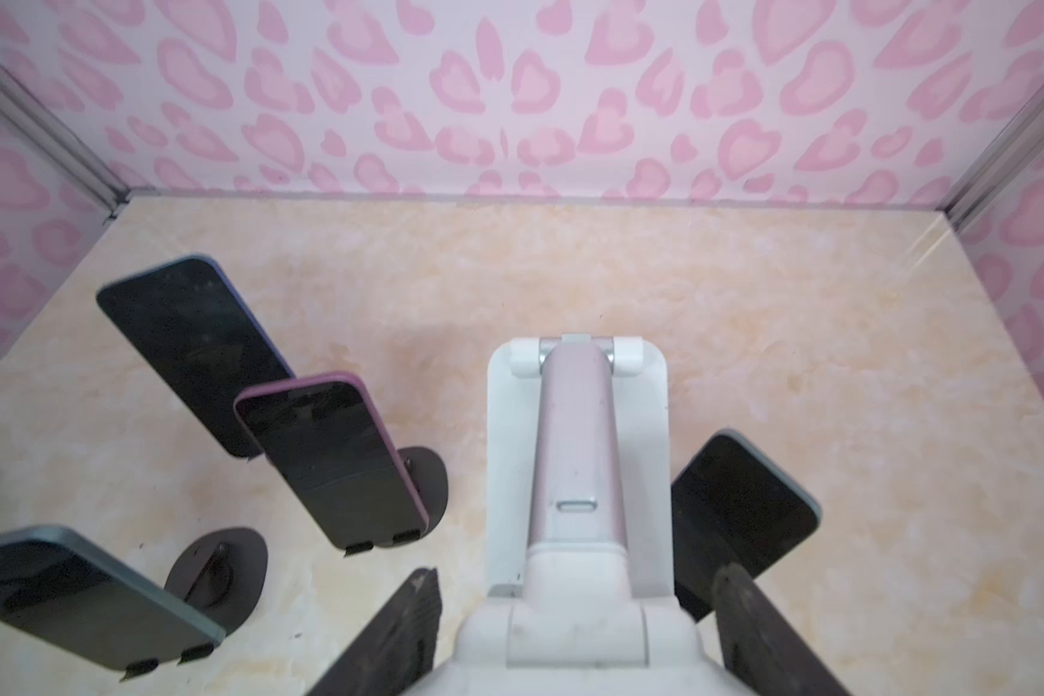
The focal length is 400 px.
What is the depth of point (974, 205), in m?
0.518
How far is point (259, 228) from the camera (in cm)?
53.6
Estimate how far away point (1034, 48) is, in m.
0.401
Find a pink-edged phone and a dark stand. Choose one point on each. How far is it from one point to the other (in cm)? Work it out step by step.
Pink-edged phone: pixel (314, 423), depth ~ 24.4 cm
Dark stand: pixel (222, 566), depth ~ 33.7 cm
Difference across the image ~ 18.5 cm
Depth difference = 33.7 - 24.4 = 9.3 cm
Distance = sqrt(difference across the image**2 + depth difference**2) = sqrt(18.5**2 + 9.3**2) = 20.7 cm
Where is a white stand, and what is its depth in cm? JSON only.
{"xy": [638, 391], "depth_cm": 14.7}
